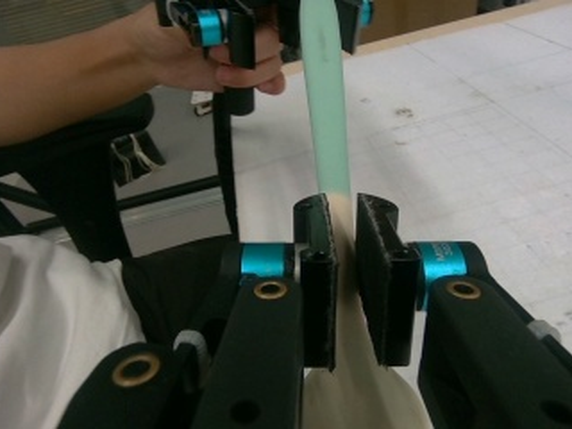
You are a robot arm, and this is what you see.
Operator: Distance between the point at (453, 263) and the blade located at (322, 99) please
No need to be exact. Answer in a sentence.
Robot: I'd say 6 cm.
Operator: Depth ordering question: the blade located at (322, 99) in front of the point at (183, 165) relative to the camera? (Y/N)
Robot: Y
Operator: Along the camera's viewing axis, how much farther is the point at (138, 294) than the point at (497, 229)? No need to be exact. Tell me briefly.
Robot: 11 cm farther.
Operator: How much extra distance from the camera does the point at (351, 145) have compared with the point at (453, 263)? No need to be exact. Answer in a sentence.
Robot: The point at (351, 145) is farther by 27 cm.
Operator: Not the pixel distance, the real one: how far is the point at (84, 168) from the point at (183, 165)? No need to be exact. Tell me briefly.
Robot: Roughly 120 cm in a straight line.
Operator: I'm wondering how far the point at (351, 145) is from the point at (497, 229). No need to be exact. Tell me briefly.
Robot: Close to 15 cm.
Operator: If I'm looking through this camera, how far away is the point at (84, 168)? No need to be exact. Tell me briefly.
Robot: About 45 cm.
